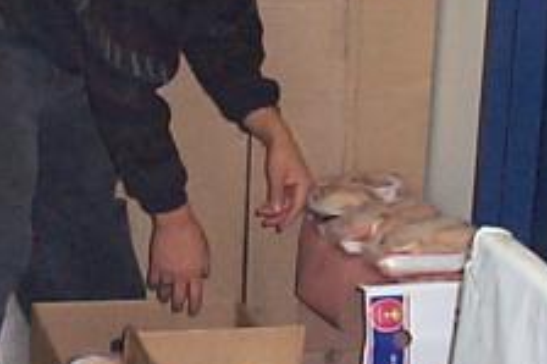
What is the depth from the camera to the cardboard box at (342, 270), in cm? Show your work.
Edge pixels: (301, 221), (383, 282)
Physical size across the line of sight: about 17.1 cm
Size in the image = sqrt((383 - 301)^2 + (282 - 221)^2) = 102 px
Focal length: about 2180 px
Distance from the camera = focal length * physical size / size in the image = 2180 * 17.1 / 102 = 365.5 cm
